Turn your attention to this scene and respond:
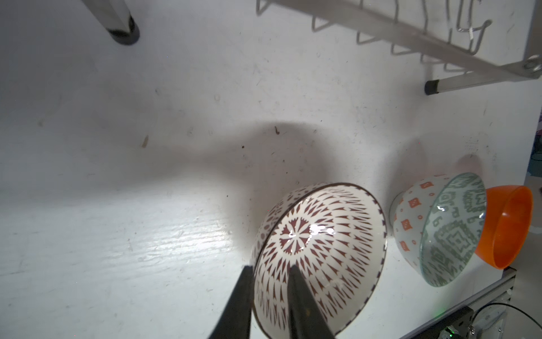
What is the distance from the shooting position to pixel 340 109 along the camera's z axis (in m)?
0.185

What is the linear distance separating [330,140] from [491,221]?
0.258 meters

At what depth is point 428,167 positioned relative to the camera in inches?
10.17

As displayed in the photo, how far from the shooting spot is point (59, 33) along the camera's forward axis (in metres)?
0.105

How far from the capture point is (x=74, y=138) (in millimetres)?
115

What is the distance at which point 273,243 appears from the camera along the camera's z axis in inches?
6.51

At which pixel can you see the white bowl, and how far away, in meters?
(322,249), 0.179 meters

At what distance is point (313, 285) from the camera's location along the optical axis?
169 mm

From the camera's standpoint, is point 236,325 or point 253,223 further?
point 253,223

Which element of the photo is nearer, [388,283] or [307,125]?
[307,125]

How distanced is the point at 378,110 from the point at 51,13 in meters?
0.258

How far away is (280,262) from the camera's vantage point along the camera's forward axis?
0.168 metres

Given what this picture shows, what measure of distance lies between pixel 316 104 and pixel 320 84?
0.66 inches

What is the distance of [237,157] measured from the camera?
154 millimetres

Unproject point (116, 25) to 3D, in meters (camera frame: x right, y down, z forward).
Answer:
(-0.082, -0.070, 0.101)

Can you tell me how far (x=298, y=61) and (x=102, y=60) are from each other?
13.5 centimetres

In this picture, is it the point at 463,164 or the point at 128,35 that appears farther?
the point at 463,164

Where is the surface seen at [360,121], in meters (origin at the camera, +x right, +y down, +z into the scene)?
(0.093, -0.043, 0.197)
